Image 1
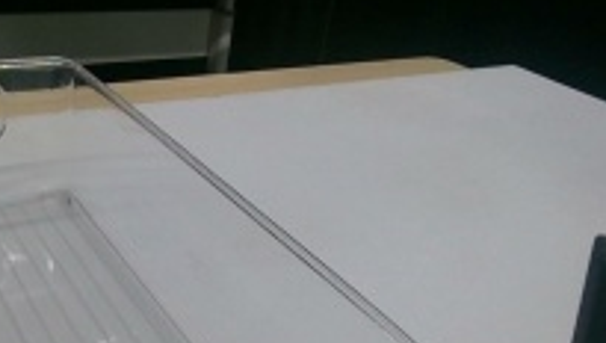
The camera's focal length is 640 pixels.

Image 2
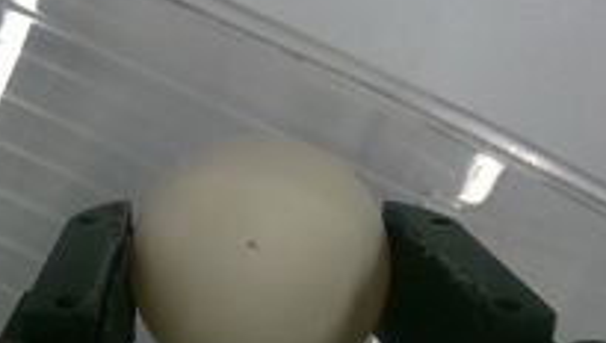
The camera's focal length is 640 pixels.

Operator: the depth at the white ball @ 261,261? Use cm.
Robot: 8.1
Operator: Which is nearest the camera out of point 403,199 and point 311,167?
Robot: point 311,167
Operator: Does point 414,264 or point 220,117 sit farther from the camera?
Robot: point 220,117
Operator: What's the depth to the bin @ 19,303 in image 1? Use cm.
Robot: 25.3
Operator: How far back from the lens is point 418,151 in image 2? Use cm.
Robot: 15.0
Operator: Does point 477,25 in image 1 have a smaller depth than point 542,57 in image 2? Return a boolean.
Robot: false
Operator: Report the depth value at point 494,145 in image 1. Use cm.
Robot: 53.1
